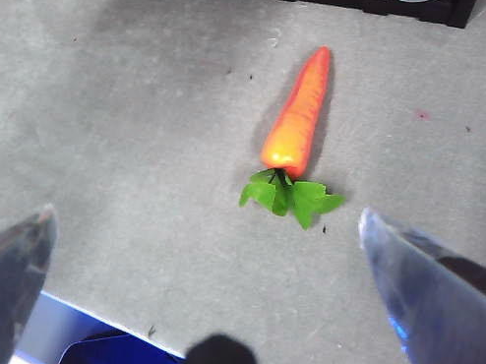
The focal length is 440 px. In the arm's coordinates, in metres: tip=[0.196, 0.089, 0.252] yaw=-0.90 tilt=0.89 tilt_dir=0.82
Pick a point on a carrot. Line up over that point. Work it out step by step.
Carrot: pixel (298, 112)
Going straight down, the gripper lands at: (264, 318)
Offset right in the image ≈ 0.039 m
Offset up in the image ≈ 0.158 m
Image right, in the arm's axes = (cos(yaw), sin(yaw)) = (cos(-0.90), sin(-0.90)) = (0.622, -0.783)
Image up, in the arm's axes = (-sin(yaw), cos(yaw)) = (0.783, 0.622)
Move = offset right × image right + offset up × image up = 0.039 × (0.622, -0.783) + 0.158 × (0.783, 0.622) = (0.148, 0.068) m
Target = tip + move = (0.196, 0.089) + (0.148, 0.068) = (0.344, 0.157) m
Length of the move = √(0.148² + 0.068²) = 0.163 m
Lined up before the move (within 0.02 m)? 0.163 ≥ 0.02, so no
